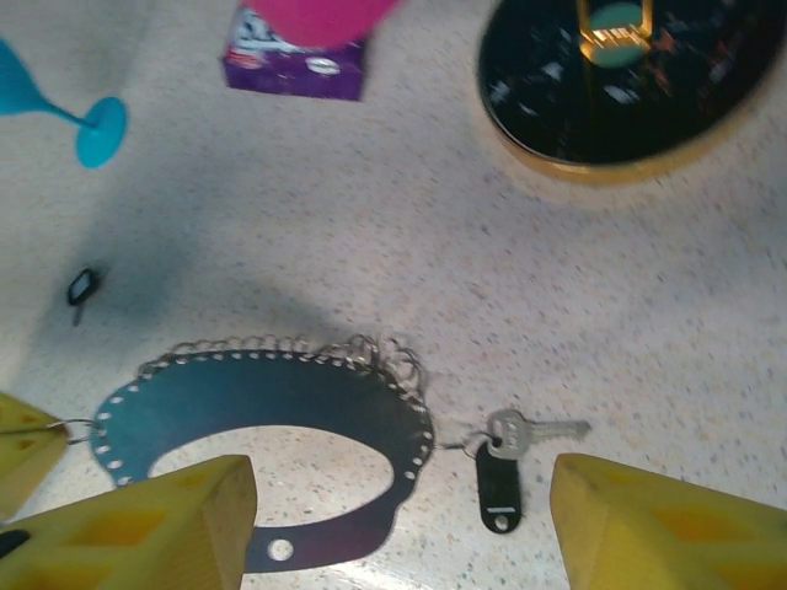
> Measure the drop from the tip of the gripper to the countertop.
18.5 centimeters.
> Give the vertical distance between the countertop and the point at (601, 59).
2.0 centimeters.
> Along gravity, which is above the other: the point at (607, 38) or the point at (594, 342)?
The point at (607, 38).
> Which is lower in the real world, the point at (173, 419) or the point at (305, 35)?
The point at (173, 419).
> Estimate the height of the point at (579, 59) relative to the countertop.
2.0 centimeters.
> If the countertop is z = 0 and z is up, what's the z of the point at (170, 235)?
0.0 centimeters.
